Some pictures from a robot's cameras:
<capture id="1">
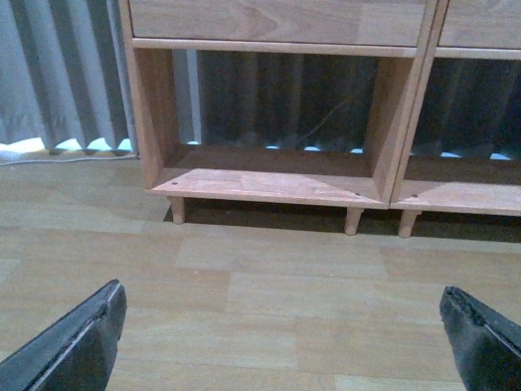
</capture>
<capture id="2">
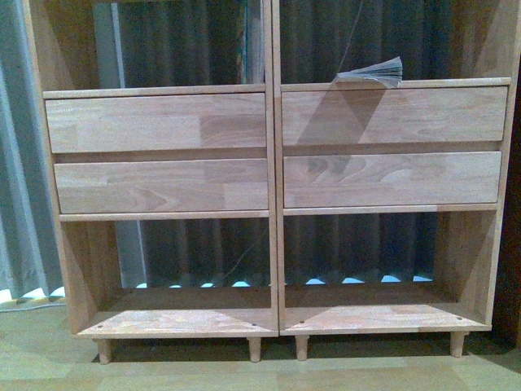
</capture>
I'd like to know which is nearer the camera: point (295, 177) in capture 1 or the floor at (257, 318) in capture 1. The floor at (257, 318) in capture 1.
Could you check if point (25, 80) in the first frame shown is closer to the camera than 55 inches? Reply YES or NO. YES.
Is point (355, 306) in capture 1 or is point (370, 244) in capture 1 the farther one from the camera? Point (370, 244) in capture 1.
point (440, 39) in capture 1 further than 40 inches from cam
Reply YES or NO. NO.
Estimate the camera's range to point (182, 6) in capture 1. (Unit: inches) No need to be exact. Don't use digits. Thirty inches.
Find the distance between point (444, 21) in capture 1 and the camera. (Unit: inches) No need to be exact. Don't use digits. Thirty inches.
